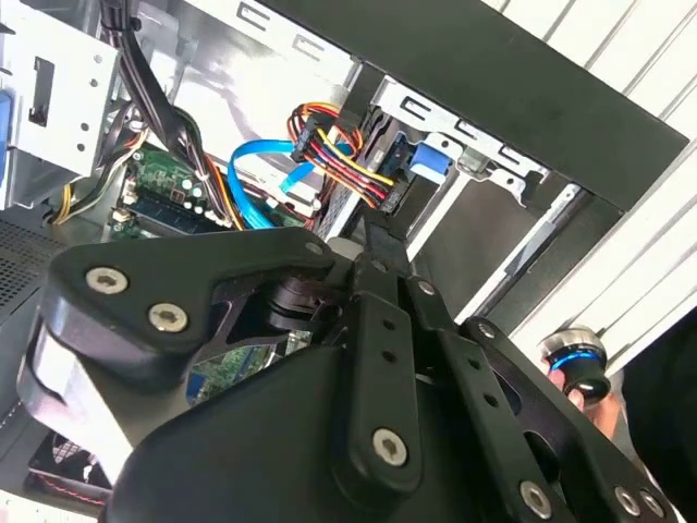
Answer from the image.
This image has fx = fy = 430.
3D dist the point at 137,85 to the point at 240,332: 0.17 m
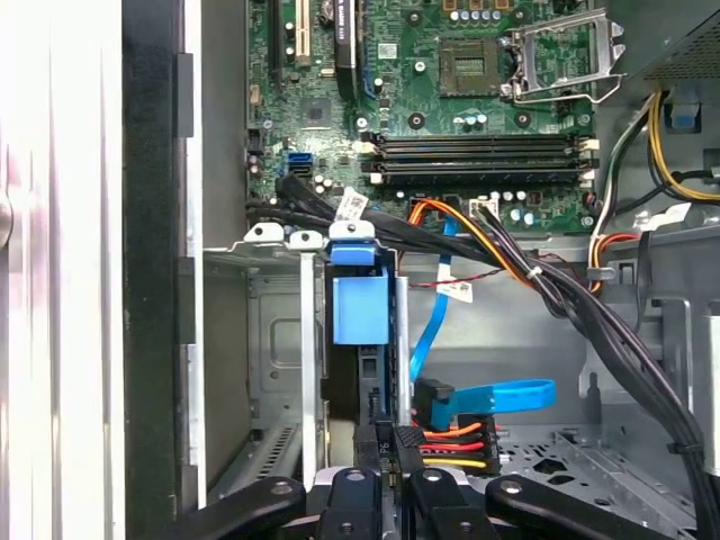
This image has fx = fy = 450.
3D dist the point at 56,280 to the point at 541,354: 0.37 m
